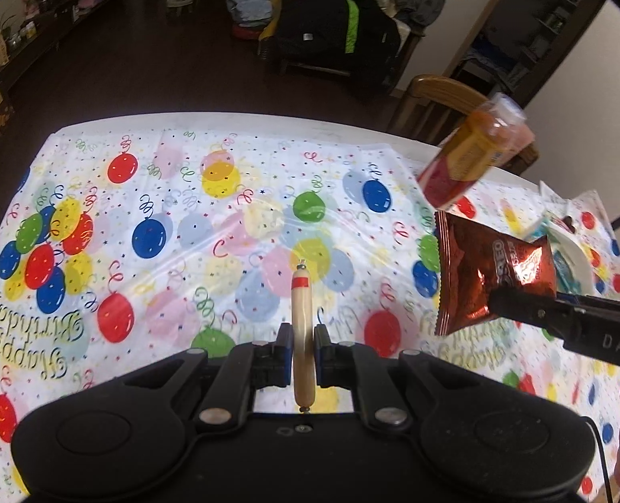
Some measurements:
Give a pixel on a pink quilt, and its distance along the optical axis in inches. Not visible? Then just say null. null
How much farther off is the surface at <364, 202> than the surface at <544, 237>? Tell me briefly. With the surface at <544, 237> set to zero depth, the surface at <364, 202> sits at 7.9 in.
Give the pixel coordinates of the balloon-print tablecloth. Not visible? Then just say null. <150, 196>
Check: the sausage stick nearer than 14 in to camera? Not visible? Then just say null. Yes
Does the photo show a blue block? No
